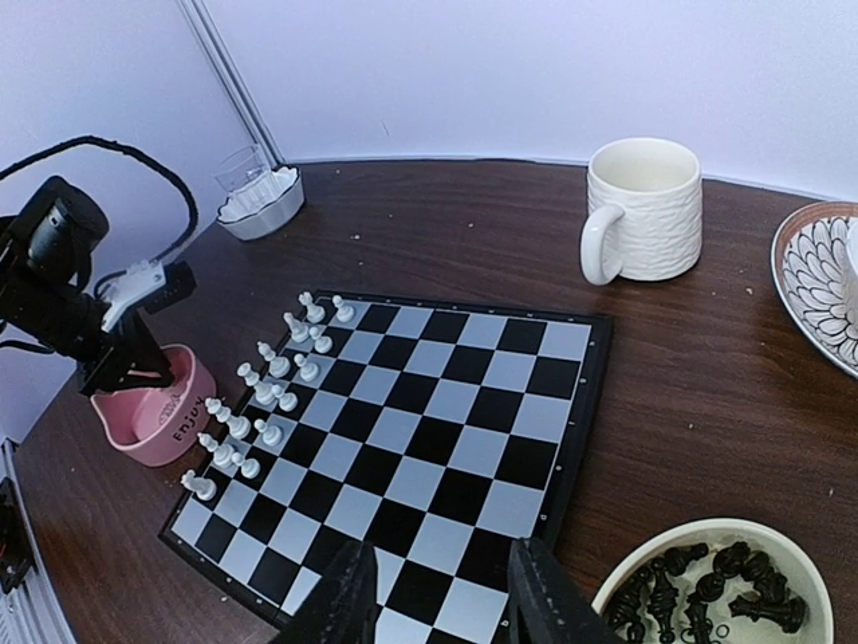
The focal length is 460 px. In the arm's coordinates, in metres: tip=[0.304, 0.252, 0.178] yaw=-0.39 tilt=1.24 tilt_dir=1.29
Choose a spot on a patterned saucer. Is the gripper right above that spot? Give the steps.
Patterned saucer: at (809, 247)
Going straight down, the gripper lands at: (535, 631)
Error right in the image ≈ 0.277 m
Error up in the image ≈ 0.218 m
Image right, in the arm's axes = (cos(yaw), sin(yaw)) = (cos(-0.39), sin(-0.39)) = (0.925, -0.380)
Image up, in the arm's axes = (-sin(yaw), cos(yaw)) = (0.380, 0.925)
Move = error right × image right + error up × image up = 0.277 × (0.925, -0.380) + 0.218 × (0.380, 0.925) = (0.339, 0.096) m
New position = tip + move = (0.304, 0.252) + (0.339, 0.096) = (0.643, 0.348) m
Length of the move = √(0.339² + 0.096²) = 0.352 m
Lined up (within 0.02 m)? 0.352 ≥ 0.02, so no
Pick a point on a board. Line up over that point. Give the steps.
Board: at (433, 446)
Going straight down, the gripper lands at: (535, 631)
Error right in the image ≈ -0.051 m
Error up in the image ≈ 0.121 m
Image right, in the arm's axes = (cos(yaw), sin(yaw)) = (cos(-0.39), sin(-0.39)) = (0.925, -0.380)
Image up, in the arm's axes = (-sin(yaw), cos(yaw)) = (0.380, 0.925)
Move = error right × image right + error up × image up = -0.051 × (0.925, -0.380) + 0.121 × (0.380, 0.925) = (-0.001, 0.131) m
New position = tip + move = (0.304, 0.252) + (-0.001, 0.131) = (0.303, 0.383) m
Length of the move = √((-0.001)² + 0.131²) = 0.131 m
Already lined up (within 0.02 m)? 0.131 ≥ 0.02, so no
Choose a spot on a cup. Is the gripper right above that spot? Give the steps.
Cup: at (641, 234)
Going straight down, the gripper lands at: (535, 631)
Error right in the image ≈ 0.123 m
Error up in the image ≈ 0.239 m
Image right, in the arm's axes = (cos(yaw), sin(yaw)) = (cos(-0.39), sin(-0.39)) = (0.925, -0.380)
Image up, in the arm's axes = (-sin(yaw), cos(yaw)) = (0.380, 0.925)
Move = error right × image right + error up × image up = 0.123 × (0.925, -0.380) + 0.239 × (0.380, 0.925) = (0.205, 0.174) m
New position = tip + move = (0.304, 0.252) + (0.205, 0.174) = (0.509, 0.426) m
Length of the move = √(0.205² + 0.174²) = 0.269 m
Lined up (within 0.02 m)? 0.269 ≥ 0.02, so no
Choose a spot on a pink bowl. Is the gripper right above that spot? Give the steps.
Pink bowl: at (174, 423)
Going straight down, the gripper lands at: (535, 631)
Error right in the image ≈ -0.284 m
Error up in the image ≈ 0.160 m
Image right, in the arm's axes = (cos(yaw), sin(yaw)) = (cos(-0.39), sin(-0.39)) = (0.925, -0.380)
Image up, in the arm's axes = (-sin(yaw), cos(yaw)) = (0.380, 0.925)
Move = error right × image right + error up × image up = -0.284 × (0.925, -0.380) + 0.160 × (0.380, 0.925) = (-0.202, 0.256) m
New position = tip + move = (0.304, 0.252) + (-0.202, 0.256) = (0.102, 0.508) m
Length of the move = √((-0.202)² + 0.256²) = 0.326 m
Lined up (within 0.02 m)? 0.326 ≥ 0.02, so no
